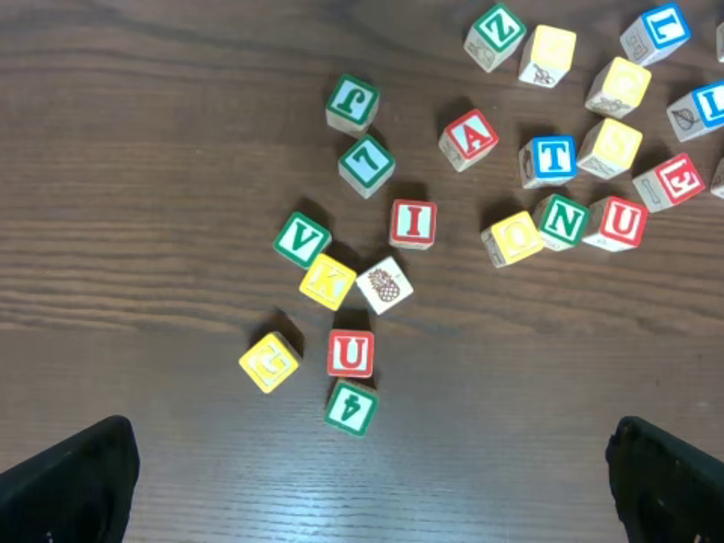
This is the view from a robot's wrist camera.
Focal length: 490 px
Left/right direction to push the yellow-faced cube at column 269, row 361 to the yellow cube at column 510, row 239: right.
Sliding the yellow cube at column 510, row 239 over to the yellow-faced cube at column 269, row 361 would move it in the image in this vertical direction: down.
